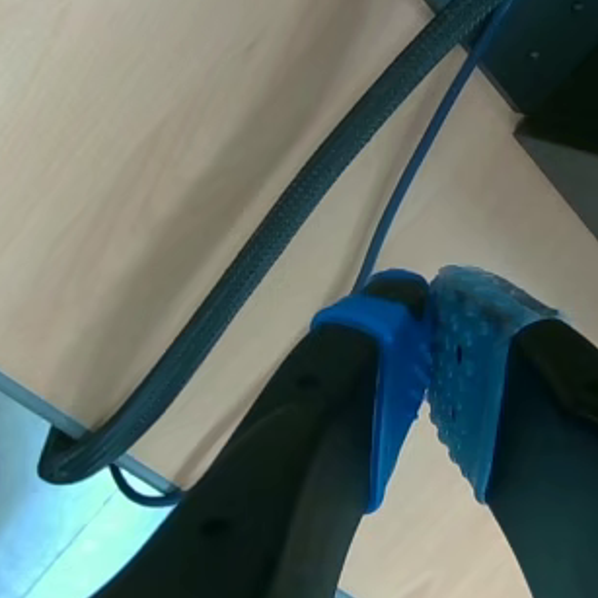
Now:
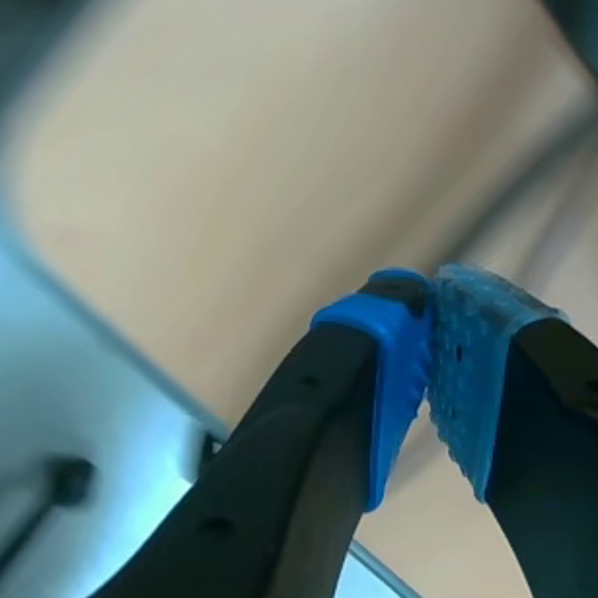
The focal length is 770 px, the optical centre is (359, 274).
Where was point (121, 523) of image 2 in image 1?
[36, 513]
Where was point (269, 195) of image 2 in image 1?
[81, 162]
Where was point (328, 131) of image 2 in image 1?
[141, 86]
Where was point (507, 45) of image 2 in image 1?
out of view
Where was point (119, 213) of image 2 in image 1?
out of view
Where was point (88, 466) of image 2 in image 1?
out of view
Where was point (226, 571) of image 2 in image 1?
on the gripper
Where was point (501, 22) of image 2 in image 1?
out of view
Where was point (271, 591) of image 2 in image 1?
on the gripper
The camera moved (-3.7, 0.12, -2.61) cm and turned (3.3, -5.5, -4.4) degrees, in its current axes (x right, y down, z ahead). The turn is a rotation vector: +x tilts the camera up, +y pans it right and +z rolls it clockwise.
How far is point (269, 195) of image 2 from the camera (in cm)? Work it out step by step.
Match in image 1: (81, 162)
Lens distortion: small
With the camera's turn undone = (81, 162) rotated by (-3.3, 5.5, 4.4) degrees = (171, 192)
Disparity in x = 171 - 269 = -98 px
Pixels from centre = 171 - 359 = -188 px
Depth = (focal length · move right - pixels from centre · move ahead) / disparity = (770 · (-3.7) - (-188) · (-2.61)) / (-98) = (-2849 - 490.68) / (-98) = -3339.68 / (-98) = 34.1 cm
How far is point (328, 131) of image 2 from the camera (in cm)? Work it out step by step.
Match in image 1: (141, 86)
Lens distortion: small
With the camera's turn undone = (141, 86) rotated by (-3.3, 5.5, 4.4) degrees = (234, 123)
Disparity in x = 234 - 328 = -94 px
Pixels from centre = 234 - 359 = -125 px
Depth = (focal length · move right - pixels from centre · move ahead) / disparity = (770 · (-3.7) - (-125) · (-2.61)) / (-94) = (-2849 - 326.25) / (-94) = -3175.25 / (-94) = 33.8 cm
